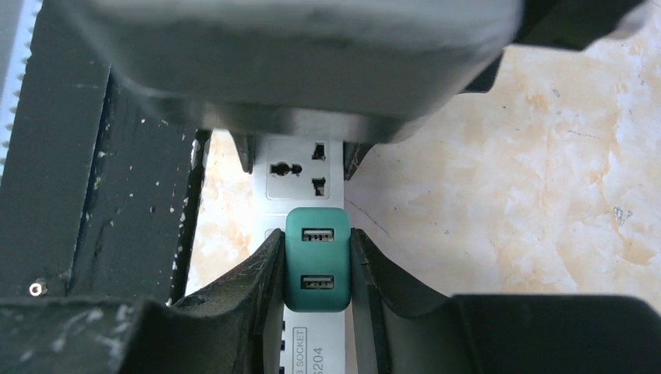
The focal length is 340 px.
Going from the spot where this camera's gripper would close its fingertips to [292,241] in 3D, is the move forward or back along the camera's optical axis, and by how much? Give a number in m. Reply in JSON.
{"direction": "back", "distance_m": 0.022}

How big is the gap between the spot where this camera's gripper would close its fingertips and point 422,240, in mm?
86

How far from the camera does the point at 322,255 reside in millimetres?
109

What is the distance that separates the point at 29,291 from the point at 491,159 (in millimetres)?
294

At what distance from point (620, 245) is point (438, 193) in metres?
0.119

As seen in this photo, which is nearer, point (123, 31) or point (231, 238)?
point (123, 31)

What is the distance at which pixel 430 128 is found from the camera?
217 millimetres

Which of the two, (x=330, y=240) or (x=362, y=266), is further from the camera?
(x=330, y=240)

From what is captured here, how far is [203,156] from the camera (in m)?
0.214

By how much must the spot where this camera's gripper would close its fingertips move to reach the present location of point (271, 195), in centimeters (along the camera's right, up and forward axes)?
(-2.7, 1.7, 2.9)

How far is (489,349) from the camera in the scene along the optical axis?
31 millimetres

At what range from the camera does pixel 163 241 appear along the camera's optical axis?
0.207 meters

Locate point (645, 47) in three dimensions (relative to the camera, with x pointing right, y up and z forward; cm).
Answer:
(21.0, 9.5, 22.3)

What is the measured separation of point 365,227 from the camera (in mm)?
210

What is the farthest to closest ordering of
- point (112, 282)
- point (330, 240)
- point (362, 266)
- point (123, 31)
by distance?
1. point (112, 282)
2. point (330, 240)
3. point (362, 266)
4. point (123, 31)

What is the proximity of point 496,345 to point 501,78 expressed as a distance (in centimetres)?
23.1

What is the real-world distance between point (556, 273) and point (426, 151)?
0.362ft

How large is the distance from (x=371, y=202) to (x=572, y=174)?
13.1 centimetres

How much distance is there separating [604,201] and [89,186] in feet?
1.067

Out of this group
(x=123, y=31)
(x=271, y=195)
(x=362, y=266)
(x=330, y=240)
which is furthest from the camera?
(x=271, y=195)

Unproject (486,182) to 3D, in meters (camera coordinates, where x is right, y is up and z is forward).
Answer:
(0.099, 0.004, 0.213)

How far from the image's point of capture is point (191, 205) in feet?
0.691

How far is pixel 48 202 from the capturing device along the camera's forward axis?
205 mm

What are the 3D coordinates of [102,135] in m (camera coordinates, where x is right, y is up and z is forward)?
(-0.145, 0.034, 0.211)

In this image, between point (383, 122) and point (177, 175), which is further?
point (177, 175)

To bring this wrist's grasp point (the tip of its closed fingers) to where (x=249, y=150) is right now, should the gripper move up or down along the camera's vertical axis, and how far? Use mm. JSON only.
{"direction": "up", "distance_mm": 40}

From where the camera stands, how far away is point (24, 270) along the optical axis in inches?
7.88
